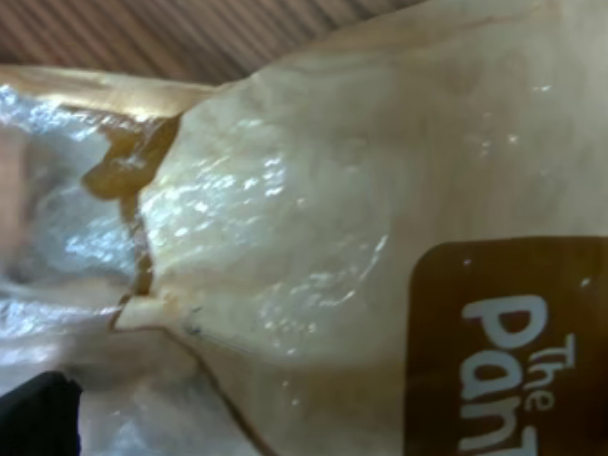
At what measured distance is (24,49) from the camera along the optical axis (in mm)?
134

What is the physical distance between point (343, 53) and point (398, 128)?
0.053ft

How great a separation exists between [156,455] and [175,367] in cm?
1.8

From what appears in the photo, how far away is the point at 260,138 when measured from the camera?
101 mm

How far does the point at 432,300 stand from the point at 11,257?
0.251ft

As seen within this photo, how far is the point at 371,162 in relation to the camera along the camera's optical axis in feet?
0.33

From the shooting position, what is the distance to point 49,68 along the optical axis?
0.13 m

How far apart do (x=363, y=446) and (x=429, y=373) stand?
0.059 feet

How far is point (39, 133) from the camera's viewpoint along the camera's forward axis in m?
0.11

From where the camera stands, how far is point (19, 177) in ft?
0.36

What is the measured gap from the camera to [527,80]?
3.71 inches

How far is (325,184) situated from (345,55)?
23 millimetres

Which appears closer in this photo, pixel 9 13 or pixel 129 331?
pixel 129 331

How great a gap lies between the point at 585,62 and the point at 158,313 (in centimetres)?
8.5

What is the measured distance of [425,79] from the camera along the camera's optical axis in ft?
0.32

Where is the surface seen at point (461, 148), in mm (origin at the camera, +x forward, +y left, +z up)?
(97, -27, 13)

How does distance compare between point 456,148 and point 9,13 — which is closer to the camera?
point 456,148

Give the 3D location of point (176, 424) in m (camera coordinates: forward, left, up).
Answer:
(0.110, 0.022, -0.035)

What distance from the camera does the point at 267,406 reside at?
0.352ft

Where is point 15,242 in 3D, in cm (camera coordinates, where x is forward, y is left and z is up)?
(11.3, 5.2, -0.2)
